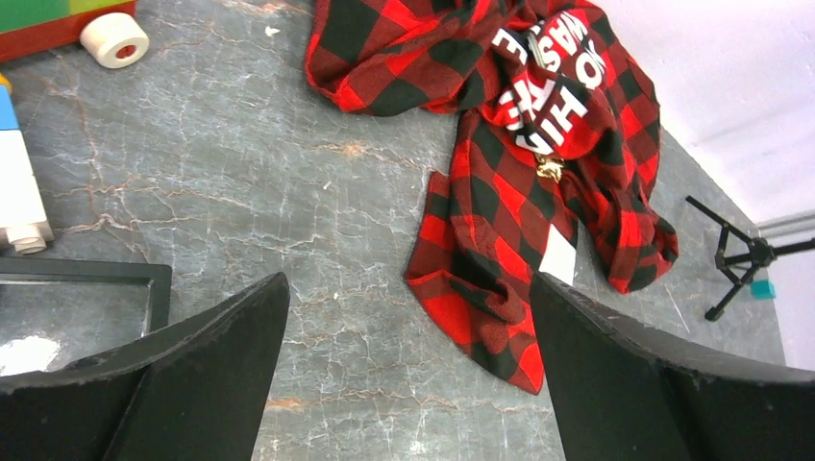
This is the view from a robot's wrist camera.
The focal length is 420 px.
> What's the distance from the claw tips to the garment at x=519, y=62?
Estimated at 28.0 cm.
